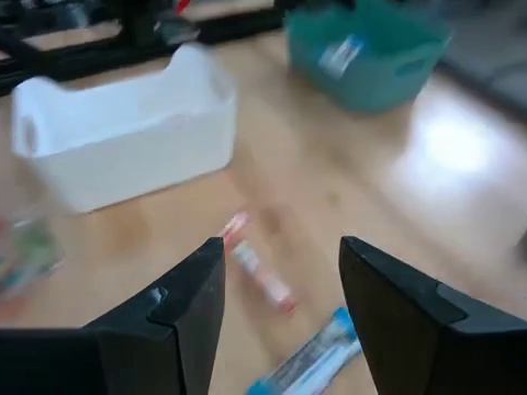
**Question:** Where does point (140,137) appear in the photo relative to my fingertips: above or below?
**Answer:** above

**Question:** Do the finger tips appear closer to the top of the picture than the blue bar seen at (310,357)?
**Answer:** yes

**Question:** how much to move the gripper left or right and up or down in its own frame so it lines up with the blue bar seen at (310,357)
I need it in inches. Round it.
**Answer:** right: 1 in; down: 5 in

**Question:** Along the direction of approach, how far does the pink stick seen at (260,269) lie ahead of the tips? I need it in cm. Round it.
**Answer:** 15 cm

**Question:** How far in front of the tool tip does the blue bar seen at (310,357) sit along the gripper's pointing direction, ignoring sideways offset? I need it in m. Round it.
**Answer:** 0.09 m

